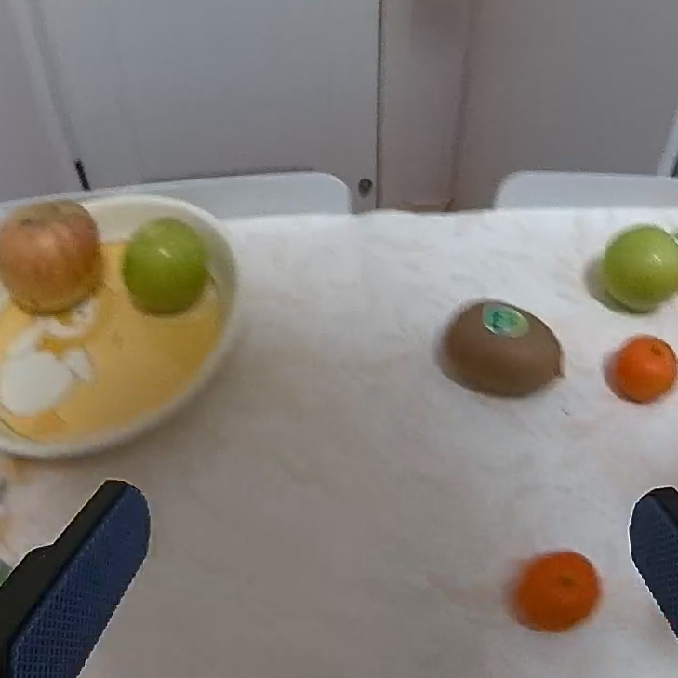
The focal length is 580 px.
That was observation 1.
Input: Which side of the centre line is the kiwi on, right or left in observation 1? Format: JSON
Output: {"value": "right"}
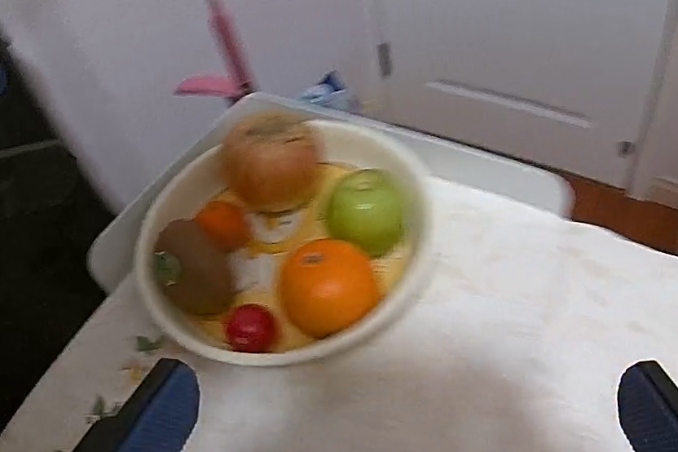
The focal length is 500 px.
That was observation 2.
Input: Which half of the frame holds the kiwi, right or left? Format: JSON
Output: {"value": "left"}
